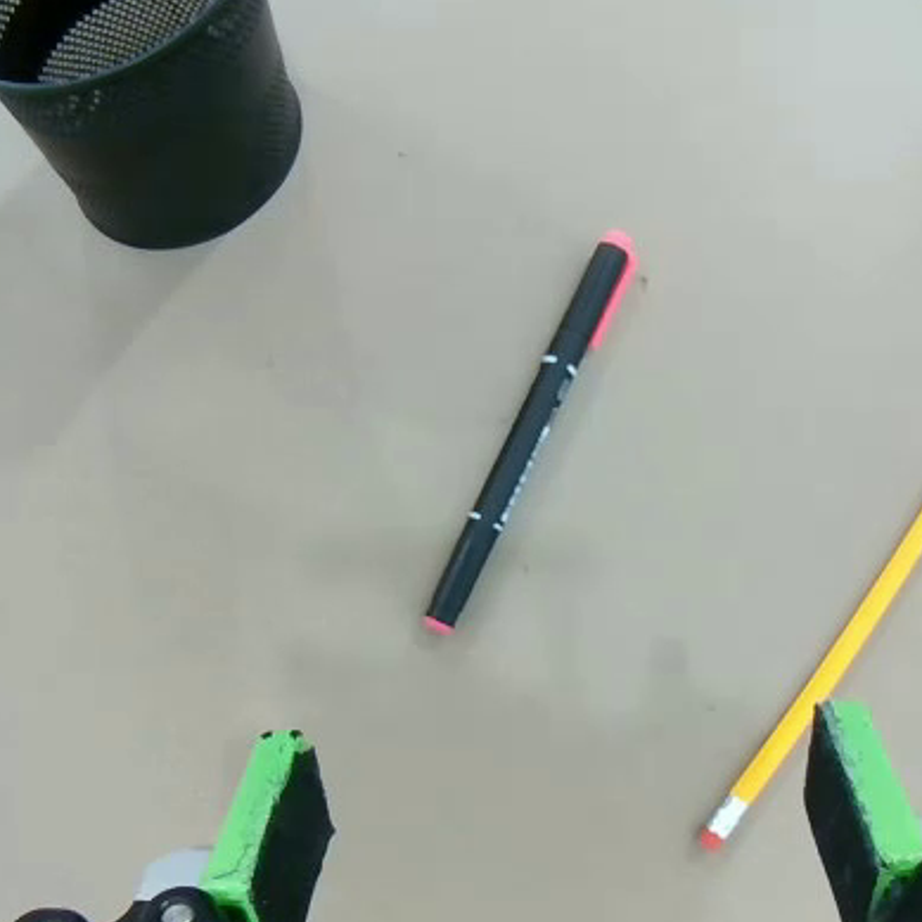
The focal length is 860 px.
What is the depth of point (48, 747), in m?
0.224
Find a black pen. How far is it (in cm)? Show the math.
Position in the image: (610, 271)
Opposite edges: (431, 629), (627, 237)
Apparent span = √((627 - 431)² + (629 - 237)²) = 438 px
Physical span ≈ 13.2 cm
Depth = focal length × physical span / apparent span = 860 × 13.2 / 438 = 25.9 cm
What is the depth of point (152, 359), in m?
0.239
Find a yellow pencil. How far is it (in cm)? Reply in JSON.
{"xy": [847, 645], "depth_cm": 25.7}
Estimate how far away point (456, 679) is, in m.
0.243
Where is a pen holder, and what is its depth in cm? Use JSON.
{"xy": [136, 65], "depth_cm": 15.2}
